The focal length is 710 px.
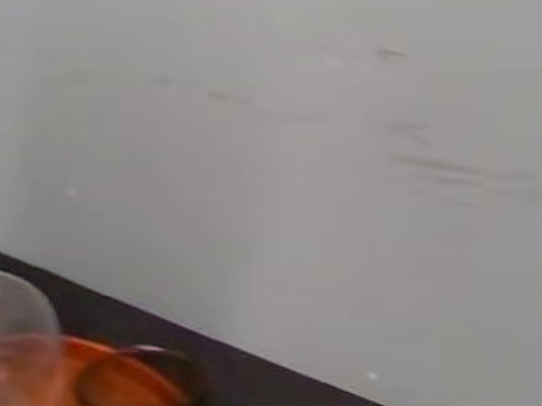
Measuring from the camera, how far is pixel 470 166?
40.0 cm

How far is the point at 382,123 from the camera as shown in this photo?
0.429 meters

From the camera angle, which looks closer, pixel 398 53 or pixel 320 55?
pixel 398 53

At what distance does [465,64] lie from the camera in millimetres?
392

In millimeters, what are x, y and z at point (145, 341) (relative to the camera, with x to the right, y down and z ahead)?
(-92, 103, 529)

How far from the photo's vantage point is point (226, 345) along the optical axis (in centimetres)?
53.3

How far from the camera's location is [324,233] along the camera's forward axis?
1.534 ft

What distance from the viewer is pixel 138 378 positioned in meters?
0.382

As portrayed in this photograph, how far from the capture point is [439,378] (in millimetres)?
433

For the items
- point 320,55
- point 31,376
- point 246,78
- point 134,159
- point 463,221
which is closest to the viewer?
point 31,376

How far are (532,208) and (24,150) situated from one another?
445 mm

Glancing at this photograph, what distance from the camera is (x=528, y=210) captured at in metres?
0.383

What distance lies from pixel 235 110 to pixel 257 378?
183 mm

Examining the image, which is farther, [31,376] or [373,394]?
[373,394]

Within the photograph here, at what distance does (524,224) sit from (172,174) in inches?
10.47

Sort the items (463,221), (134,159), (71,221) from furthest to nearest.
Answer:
(71,221) > (134,159) > (463,221)

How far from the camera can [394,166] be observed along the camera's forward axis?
1.407 ft

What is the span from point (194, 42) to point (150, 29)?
0.042 m

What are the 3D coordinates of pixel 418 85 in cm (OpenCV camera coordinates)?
(8.6, -6.8, 41.1)

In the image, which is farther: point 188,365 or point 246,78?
point 246,78

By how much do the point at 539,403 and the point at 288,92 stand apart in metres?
0.247

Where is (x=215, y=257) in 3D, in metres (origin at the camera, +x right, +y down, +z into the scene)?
(-0.040, 0.040, 0.528)

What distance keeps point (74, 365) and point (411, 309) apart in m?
0.219
